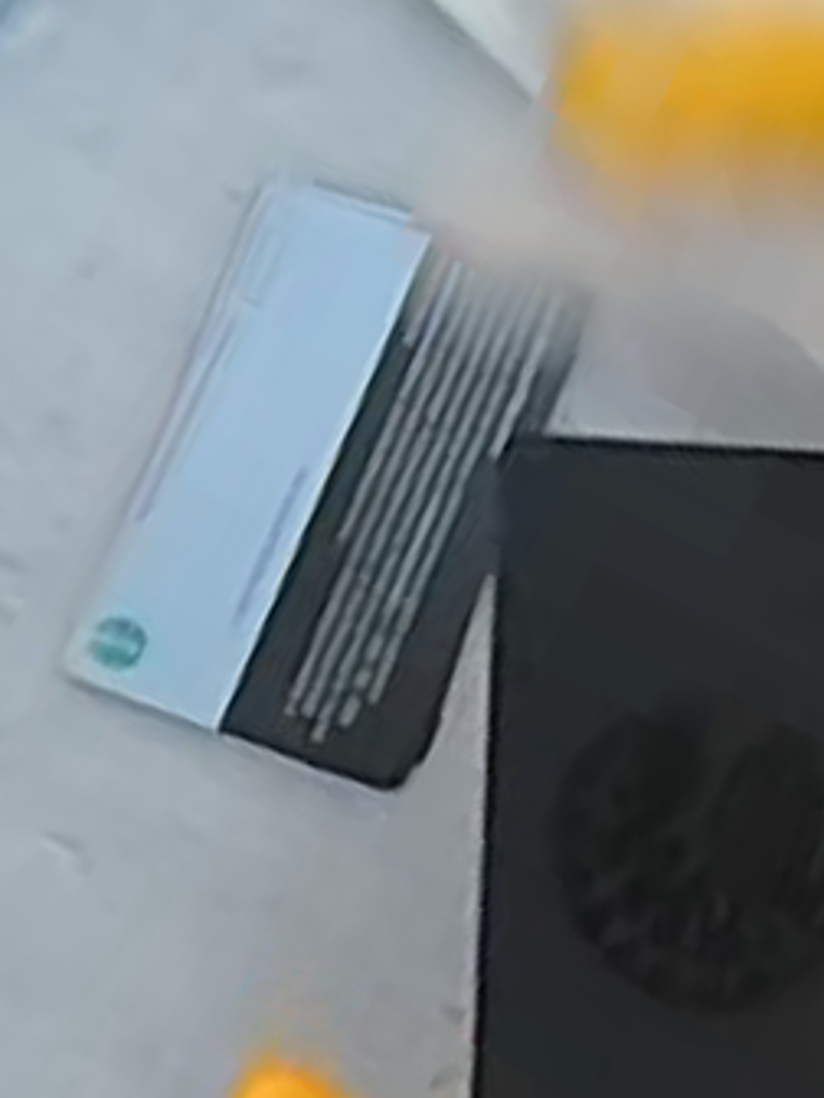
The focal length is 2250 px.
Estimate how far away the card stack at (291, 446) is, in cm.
34.0
